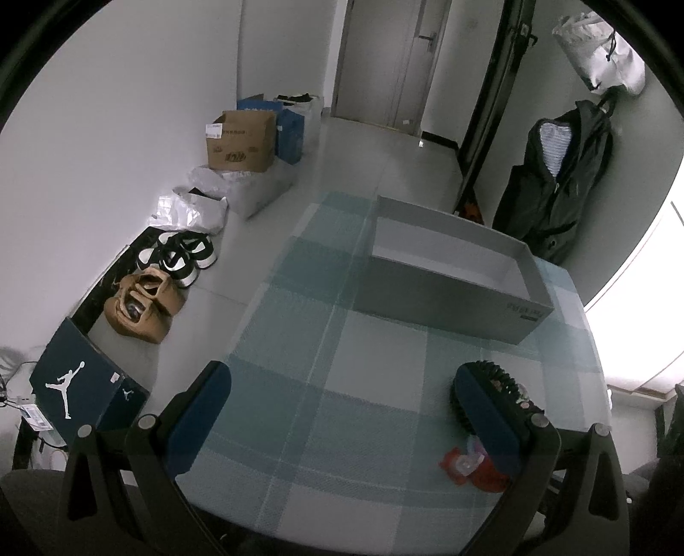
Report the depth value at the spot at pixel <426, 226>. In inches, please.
10.1 inches.
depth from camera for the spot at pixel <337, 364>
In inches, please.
7.6 inches.
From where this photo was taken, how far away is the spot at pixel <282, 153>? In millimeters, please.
1125 millimeters.
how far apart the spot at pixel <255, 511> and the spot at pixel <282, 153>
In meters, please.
1.311 meters.
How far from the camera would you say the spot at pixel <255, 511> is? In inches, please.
4.5 inches.
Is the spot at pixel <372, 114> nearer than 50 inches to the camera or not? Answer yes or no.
No.
